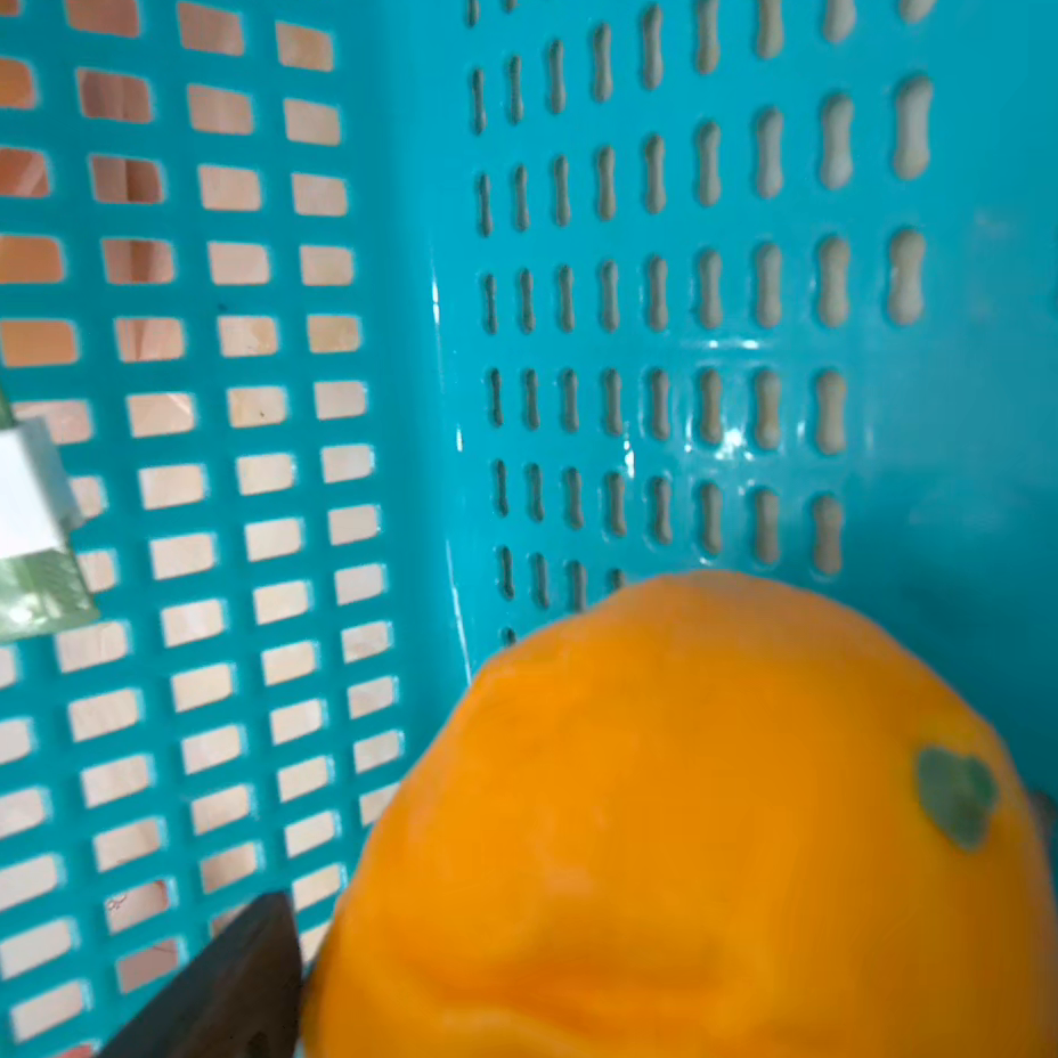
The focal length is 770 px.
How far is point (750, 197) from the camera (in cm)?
9.5
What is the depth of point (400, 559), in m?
0.138
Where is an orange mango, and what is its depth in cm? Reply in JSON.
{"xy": [682, 864], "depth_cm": 6.2}
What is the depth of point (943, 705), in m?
0.071
